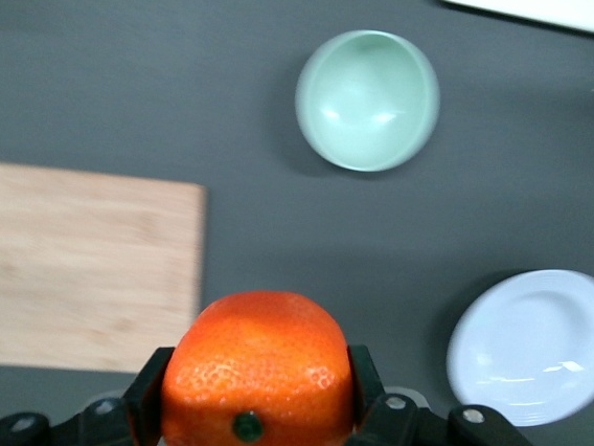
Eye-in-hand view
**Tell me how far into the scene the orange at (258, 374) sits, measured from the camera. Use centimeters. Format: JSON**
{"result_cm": 12.7}

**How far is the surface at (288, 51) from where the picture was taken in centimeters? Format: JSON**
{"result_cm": 44.3}

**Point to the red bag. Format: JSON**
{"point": null}

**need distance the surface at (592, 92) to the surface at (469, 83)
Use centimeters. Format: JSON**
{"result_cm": 15.1}

